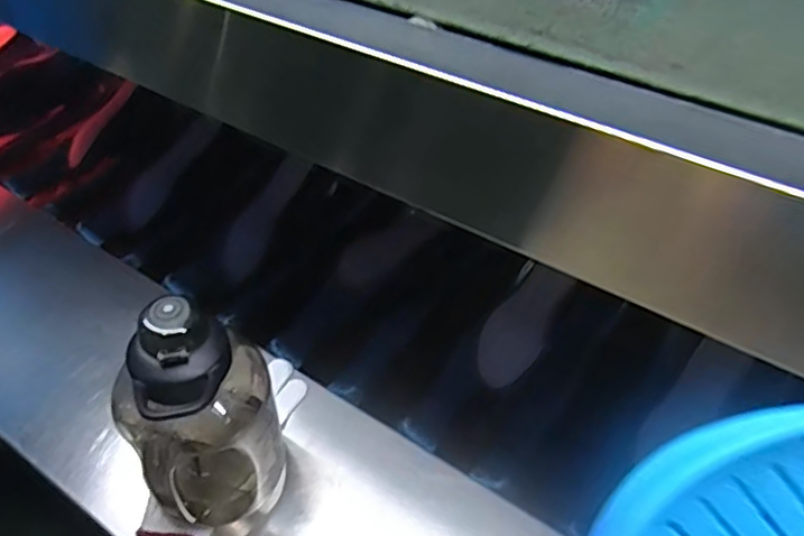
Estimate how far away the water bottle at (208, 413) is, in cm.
53.8
